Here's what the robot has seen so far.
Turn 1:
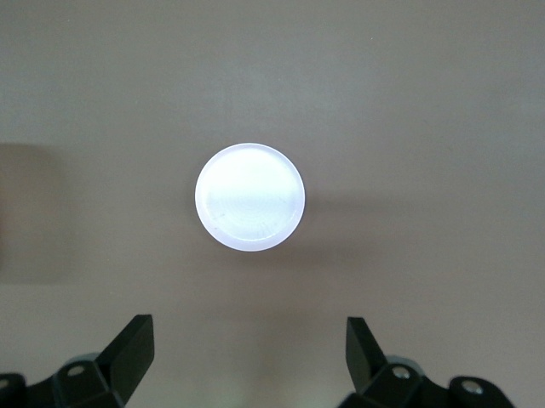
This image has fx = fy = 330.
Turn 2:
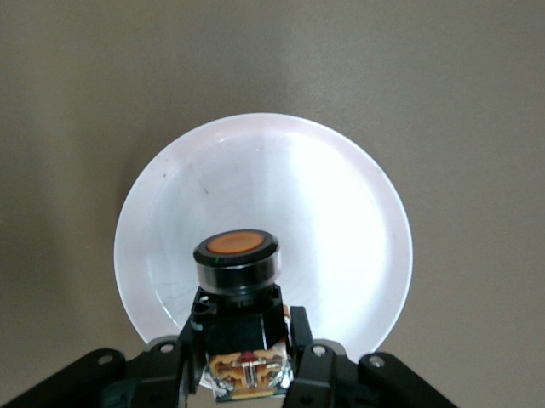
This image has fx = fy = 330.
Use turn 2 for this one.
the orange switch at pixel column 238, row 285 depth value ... 0.13 m.
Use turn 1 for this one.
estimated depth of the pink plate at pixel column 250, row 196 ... 0.57 m.
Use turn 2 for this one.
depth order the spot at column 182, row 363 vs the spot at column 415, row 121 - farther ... The spot at column 415, row 121.
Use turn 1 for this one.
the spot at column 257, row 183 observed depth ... 0.56 m.
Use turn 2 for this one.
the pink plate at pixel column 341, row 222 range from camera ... 0.21 m.
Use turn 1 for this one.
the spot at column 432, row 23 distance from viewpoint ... 0.52 m.
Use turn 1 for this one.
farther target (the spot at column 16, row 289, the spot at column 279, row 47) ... The spot at column 16, row 289.
